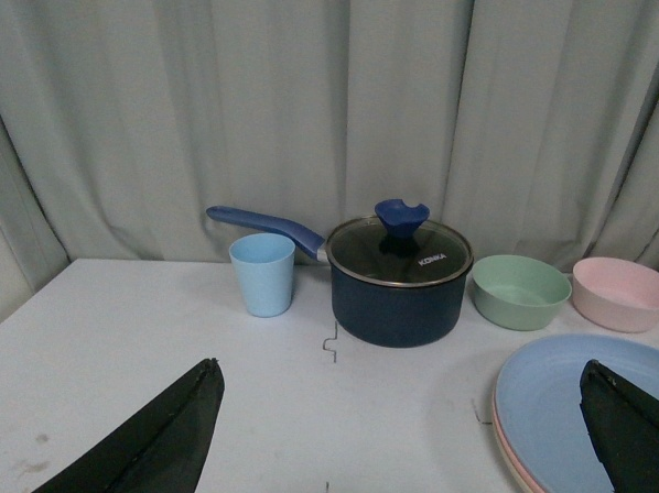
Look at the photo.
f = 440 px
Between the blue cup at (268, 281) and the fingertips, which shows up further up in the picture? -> the blue cup at (268, 281)
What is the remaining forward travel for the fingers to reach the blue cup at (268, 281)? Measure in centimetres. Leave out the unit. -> 35.5
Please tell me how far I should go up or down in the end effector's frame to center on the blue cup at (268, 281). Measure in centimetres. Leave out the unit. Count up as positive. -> -19.4
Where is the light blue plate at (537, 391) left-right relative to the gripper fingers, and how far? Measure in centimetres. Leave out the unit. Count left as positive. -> -17.2
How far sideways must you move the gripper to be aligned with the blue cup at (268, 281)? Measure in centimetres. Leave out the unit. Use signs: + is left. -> +10.5
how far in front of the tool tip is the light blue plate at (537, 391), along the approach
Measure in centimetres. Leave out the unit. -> 23.3
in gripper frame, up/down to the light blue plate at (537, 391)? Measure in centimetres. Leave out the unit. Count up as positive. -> -24.6
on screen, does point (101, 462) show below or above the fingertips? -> below
